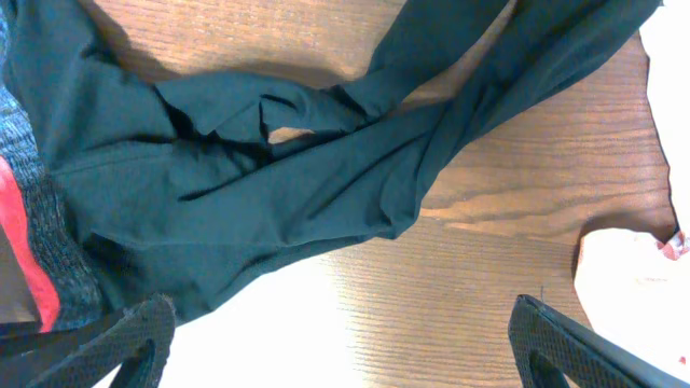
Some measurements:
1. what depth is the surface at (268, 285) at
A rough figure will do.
0.31 meters
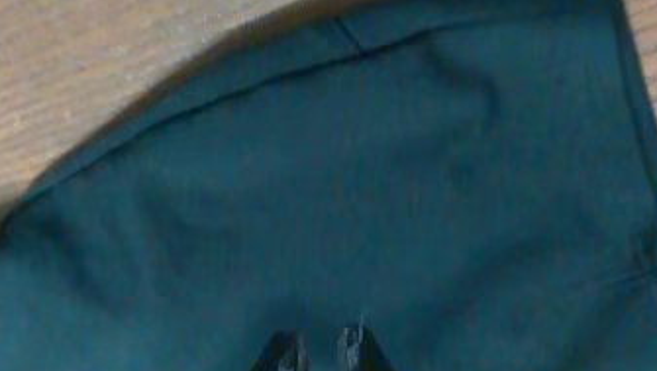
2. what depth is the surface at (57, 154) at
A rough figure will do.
0.20 meters
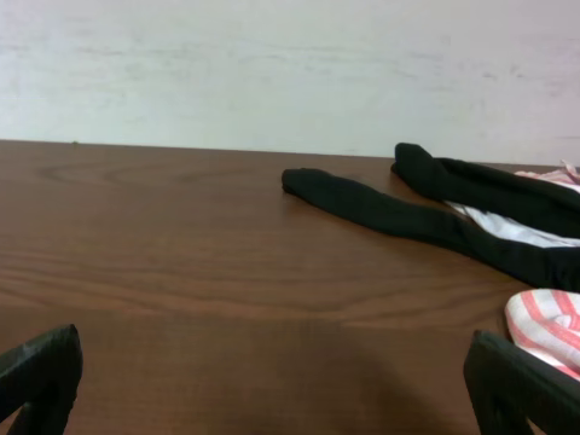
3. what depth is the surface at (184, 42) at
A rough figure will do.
0.52 meters
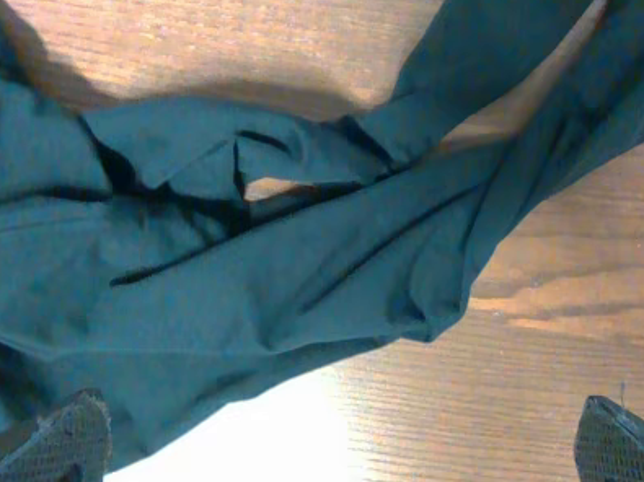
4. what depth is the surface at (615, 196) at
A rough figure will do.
0.32 meters
